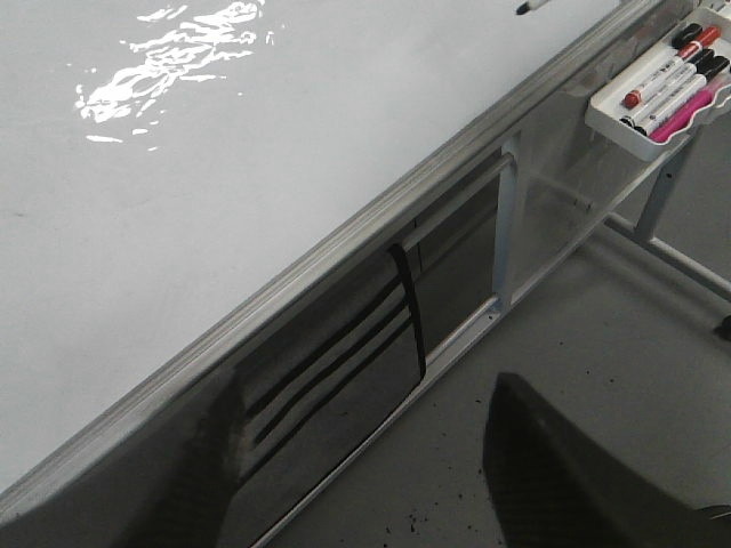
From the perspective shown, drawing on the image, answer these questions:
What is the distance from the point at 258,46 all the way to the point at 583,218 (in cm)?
58.7

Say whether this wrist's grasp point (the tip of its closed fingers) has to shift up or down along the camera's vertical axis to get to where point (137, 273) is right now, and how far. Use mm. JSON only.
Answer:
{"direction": "up", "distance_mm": 22}

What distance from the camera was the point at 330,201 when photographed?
0.334 m

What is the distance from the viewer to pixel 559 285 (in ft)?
3.997

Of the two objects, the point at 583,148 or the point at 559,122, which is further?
the point at 583,148

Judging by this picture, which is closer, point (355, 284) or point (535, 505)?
point (535, 505)

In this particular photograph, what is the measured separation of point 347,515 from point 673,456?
23.12 inches

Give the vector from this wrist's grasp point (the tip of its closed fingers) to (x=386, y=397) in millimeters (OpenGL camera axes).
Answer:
(23, -130, -510)

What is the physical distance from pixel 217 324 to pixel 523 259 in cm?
46.4

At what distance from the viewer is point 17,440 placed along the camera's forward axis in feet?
0.907

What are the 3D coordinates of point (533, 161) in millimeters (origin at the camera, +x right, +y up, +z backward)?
(159, 85, -536)

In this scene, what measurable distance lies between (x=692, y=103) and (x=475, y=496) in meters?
0.753

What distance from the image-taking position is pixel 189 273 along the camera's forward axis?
0.989 feet

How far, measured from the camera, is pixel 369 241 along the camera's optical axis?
1.147ft

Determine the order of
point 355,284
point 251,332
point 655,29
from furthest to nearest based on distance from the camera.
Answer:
point 655,29, point 355,284, point 251,332

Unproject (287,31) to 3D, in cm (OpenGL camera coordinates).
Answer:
(-4.2, 11.8, -30.4)

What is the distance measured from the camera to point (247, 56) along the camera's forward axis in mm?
297

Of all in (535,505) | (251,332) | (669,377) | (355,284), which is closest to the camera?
(535,505)

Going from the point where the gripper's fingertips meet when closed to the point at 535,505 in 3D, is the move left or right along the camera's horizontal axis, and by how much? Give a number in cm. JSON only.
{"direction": "right", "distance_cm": 2.7}

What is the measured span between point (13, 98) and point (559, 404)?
1.049 m

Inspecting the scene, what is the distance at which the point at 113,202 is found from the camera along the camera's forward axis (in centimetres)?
27.7

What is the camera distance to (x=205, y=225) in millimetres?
301

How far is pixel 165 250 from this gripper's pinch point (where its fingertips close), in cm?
20.8

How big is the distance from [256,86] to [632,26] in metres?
0.290

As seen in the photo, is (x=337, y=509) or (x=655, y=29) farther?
(x=337, y=509)

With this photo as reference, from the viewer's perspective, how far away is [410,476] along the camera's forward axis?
104.6 cm

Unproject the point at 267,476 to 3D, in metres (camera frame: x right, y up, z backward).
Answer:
(-0.091, -0.209, -0.525)
